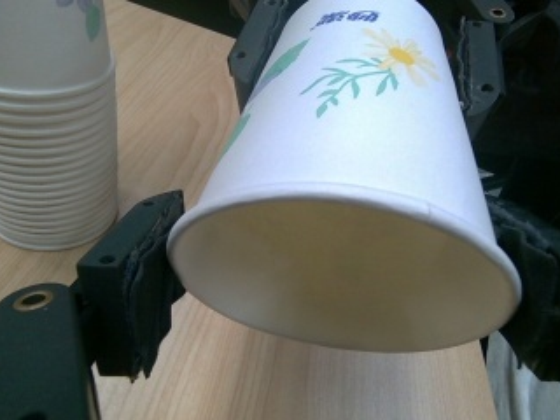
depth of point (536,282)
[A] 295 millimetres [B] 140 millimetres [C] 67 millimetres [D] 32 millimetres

[C] 67 millimetres

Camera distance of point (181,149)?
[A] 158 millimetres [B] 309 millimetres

[B] 309 millimetres

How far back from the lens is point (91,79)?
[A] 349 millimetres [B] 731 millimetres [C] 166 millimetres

[C] 166 millimetres

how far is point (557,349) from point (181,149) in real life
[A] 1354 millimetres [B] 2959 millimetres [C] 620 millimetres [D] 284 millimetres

[D] 284 millimetres

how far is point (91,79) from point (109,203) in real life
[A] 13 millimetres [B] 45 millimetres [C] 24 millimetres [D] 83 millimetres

[D] 83 millimetres

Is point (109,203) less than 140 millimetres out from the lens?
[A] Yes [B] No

[B] No

